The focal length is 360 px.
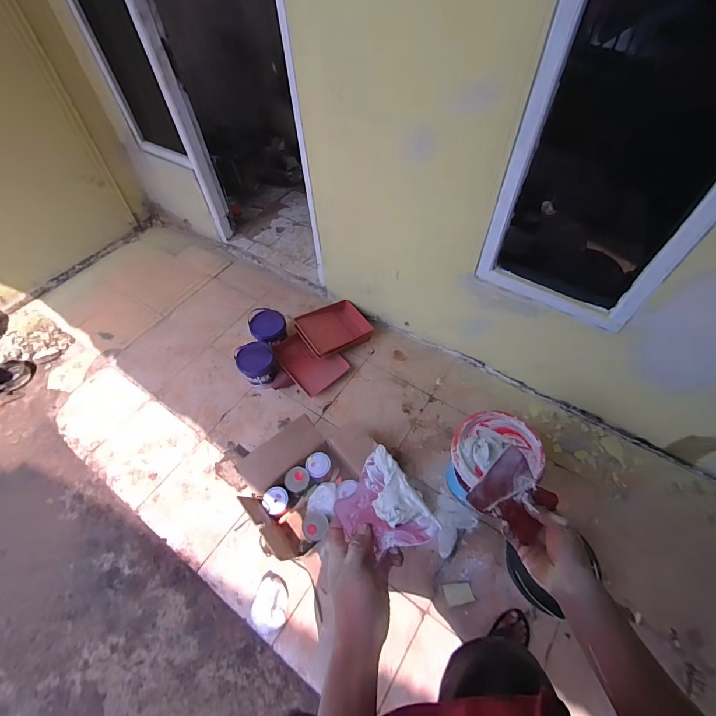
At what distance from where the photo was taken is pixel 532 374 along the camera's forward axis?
1.730 m

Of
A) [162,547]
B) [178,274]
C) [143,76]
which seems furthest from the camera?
[178,274]

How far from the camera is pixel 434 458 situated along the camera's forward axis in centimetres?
161.3

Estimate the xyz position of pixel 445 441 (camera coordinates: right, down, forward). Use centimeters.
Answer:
(40.0, 38.4, 164.8)

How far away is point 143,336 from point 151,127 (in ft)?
3.884

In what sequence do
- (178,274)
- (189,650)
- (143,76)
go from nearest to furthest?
(189,650) → (143,76) → (178,274)

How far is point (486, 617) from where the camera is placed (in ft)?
4.248

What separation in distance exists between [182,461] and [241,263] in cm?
127.5

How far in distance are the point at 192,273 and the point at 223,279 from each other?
0.699 feet

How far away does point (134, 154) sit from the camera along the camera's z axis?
2205 mm

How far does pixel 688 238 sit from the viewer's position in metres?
0.979

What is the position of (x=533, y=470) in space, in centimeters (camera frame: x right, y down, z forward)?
(60.7, 39.0, 124.1)

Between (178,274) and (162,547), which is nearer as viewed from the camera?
(162,547)

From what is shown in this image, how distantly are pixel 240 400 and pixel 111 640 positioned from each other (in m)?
1.015

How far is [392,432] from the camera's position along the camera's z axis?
5.522 feet

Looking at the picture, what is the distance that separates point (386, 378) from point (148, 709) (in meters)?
1.548

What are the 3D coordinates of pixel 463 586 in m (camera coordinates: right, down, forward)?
(0.398, 0.861, 1.351)

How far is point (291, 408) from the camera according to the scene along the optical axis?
1.770 meters

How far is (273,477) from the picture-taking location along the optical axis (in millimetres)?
1492

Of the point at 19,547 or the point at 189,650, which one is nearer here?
the point at 189,650

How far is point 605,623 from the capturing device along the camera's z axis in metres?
0.438

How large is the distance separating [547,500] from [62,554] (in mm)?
1899

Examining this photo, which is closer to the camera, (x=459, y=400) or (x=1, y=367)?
(x=459, y=400)
